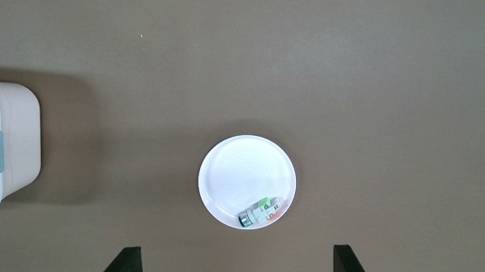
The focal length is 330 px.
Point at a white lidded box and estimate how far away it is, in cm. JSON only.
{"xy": [10, 145], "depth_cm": 51.1}
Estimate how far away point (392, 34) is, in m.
0.589
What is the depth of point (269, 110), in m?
0.612
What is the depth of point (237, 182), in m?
0.630
